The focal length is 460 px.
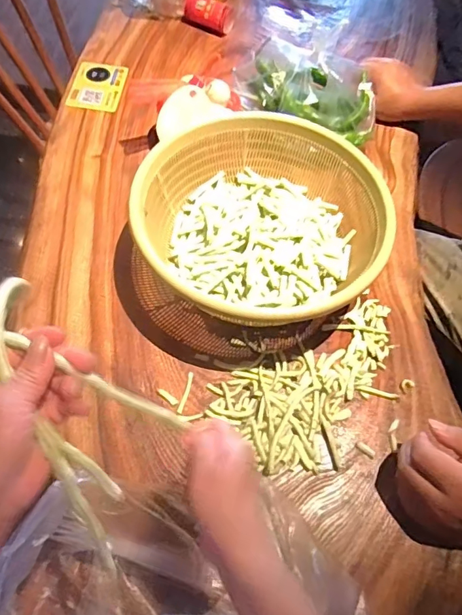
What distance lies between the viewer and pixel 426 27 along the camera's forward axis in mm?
989

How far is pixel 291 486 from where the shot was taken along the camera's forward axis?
20.23 inches

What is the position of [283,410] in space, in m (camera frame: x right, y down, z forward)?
(0.062, 0.122, 0.541)

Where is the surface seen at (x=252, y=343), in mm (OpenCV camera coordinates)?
(28, 47, 596)

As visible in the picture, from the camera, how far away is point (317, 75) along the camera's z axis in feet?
2.277

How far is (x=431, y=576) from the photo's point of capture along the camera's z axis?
478 millimetres

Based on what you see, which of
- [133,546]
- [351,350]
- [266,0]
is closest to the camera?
[133,546]

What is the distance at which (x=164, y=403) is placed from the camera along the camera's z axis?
55.1cm

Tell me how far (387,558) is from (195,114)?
0.614 metres

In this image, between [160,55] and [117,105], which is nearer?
[117,105]

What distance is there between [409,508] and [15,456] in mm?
425

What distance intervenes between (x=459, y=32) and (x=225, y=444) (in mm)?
2420

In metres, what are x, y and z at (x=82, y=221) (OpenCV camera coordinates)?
(-0.220, -0.128, 0.675)

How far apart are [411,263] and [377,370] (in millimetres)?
192

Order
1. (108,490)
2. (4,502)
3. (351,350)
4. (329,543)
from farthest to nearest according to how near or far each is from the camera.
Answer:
(351,350)
(329,543)
(108,490)
(4,502)

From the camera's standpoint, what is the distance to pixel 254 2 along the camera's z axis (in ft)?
3.330

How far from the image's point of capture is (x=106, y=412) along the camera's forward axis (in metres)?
0.540

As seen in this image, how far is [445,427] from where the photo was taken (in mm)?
481

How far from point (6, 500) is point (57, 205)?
20.20 inches

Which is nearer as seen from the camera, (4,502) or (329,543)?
(4,502)

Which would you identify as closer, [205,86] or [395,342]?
[395,342]

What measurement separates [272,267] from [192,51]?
1.884 ft

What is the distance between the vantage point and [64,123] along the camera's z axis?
0.773m
